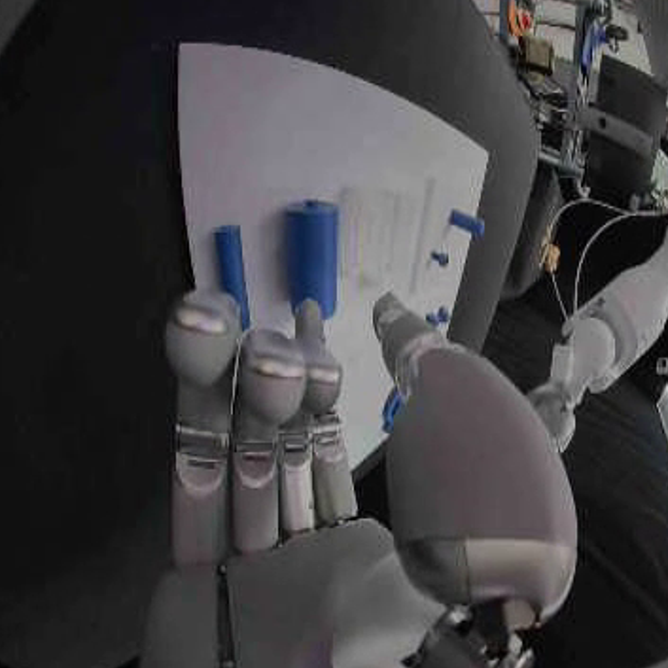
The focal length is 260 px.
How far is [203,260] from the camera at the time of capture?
131mm

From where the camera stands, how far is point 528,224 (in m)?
1.08

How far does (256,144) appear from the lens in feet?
0.41

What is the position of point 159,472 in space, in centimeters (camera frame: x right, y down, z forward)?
(-13.3, 7.8, 15.4)

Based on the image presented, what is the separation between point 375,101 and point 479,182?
0.746ft

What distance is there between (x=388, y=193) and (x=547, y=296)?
303.3cm

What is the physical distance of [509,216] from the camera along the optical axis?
1.498 ft

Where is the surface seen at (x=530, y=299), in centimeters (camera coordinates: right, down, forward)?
(219.4, -37.5, 233.0)

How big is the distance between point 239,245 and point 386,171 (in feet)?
0.42

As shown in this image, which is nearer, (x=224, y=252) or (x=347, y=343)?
(x=224, y=252)

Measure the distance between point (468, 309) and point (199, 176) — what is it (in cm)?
48.9

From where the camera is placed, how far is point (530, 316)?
2.10 meters

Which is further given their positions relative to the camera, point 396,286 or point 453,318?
point 453,318

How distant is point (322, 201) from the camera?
168mm

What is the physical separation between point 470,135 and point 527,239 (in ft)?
4.07

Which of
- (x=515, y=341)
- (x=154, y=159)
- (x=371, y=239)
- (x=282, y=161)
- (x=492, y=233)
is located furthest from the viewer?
(x=515, y=341)

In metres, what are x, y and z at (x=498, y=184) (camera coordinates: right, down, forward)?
(0.275, -0.216, 0.357)

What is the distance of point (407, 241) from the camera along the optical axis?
241 millimetres

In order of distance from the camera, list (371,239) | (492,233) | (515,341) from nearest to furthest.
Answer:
(371,239), (492,233), (515,341)

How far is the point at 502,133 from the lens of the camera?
0.30 m

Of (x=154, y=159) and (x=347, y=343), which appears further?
(x=347, y=343)

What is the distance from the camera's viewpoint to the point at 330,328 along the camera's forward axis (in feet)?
0.71

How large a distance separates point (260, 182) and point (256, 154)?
0.01m
